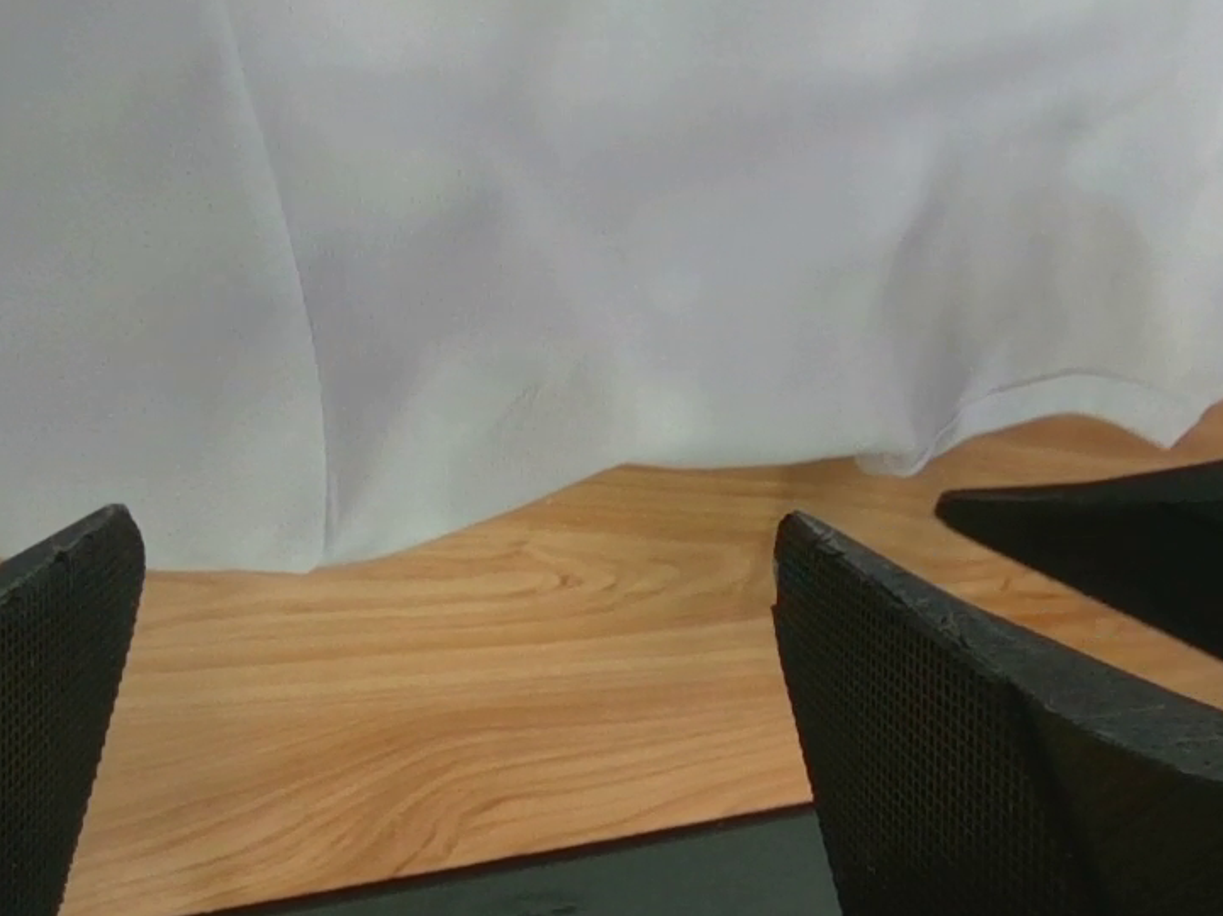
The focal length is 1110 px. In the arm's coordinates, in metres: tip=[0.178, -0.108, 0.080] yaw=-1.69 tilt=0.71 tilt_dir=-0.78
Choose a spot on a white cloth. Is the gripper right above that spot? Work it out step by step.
White cloth: at (275, 153)
Going straight down, the gripper lands at: (275, 376)
Error right in the image: about 0.002 m
Error up in the image: about 0.042 m
Image right, in the arm's axes = (cos(yaw), sin(yaw)) = (cos(-1.69), sin(-1.69)) = (-0.119, -0.993)
Image up, in the arm's axes = (-sin(yaw), cos(yaw)) = (0.993, -0.119)
Move = error right * image right + error up * image up = 0.002 * (-0.119, -0.993) + 0.042 * (0.993, -0.119) = (0.041, -0.007) m
Target = tip + move = (0.178, -0.108) + (0.041, -0.007) = (0.219, -0.115) m
Length of the move = sqrt(0.041^2 + (-0.007)^2) = 0.042 m
Lined up (within 0.02 m)? 0.042 >= 0.02, so no
